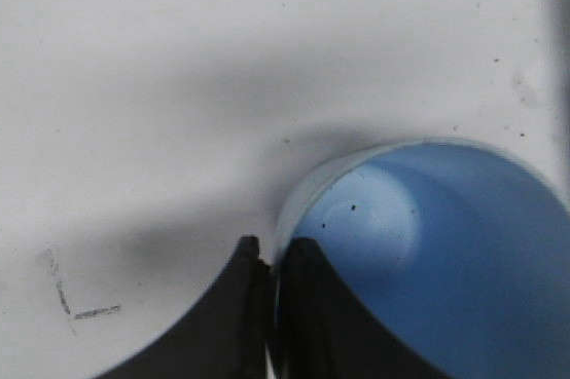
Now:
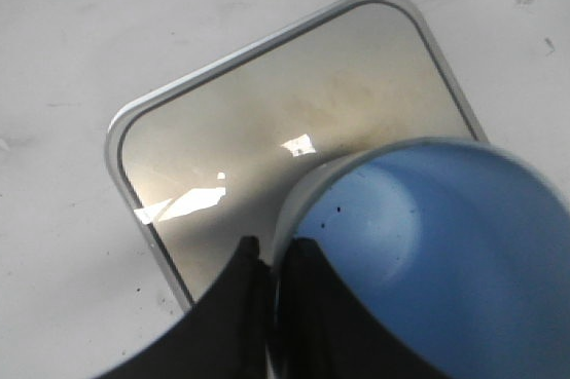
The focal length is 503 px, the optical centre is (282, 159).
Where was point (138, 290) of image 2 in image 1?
[494, 62]
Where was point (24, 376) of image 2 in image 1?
[340, 118]
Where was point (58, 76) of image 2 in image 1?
out of view
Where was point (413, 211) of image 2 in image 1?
moved
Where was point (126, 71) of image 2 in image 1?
out of view
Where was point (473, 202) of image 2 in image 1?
moved
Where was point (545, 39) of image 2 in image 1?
out of view
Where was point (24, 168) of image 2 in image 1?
out of view
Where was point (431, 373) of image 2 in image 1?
on the gripper
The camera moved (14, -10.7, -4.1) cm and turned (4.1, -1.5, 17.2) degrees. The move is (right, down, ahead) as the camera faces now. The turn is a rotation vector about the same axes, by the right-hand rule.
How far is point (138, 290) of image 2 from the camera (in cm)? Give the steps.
In image 1: (494, 62)
Lens distortion: small
Corrected for the turn = (494, 62) rotated by (-4.1, 1.5, -17.2) degrees = (473, 38)
Shift in x = 473 − 138 = 335 px
Pixels from centre = 473 − 282 = 191 px
Depth = (focal length × move right − pixels from centre × move ahead) / shift = (503 × 14 − 191 × (-4.1)) / 335 = (7042 − (-783.1)) / 335 = 7825.1 / 335 = 23.4 cm
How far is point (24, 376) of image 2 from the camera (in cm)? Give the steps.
In image 1: (340, 118)
Lens distortion: small
Corrected for the turn = (340, 118) rotated by (-4.1, 1.5, -17.2) degrees = (344, 136)
Shift in x = 344 − 24 = 320 px
Pixels from centre = 344 − 282 = 62 px
Depth = (focal length × move right − pixels from centre × move ahead) / shift = (503 × 14 − 62 × (-4.1)) / 320 = (7042 − (-254.2)) / 320 = 7296.2 / 320 = 22.8 cm
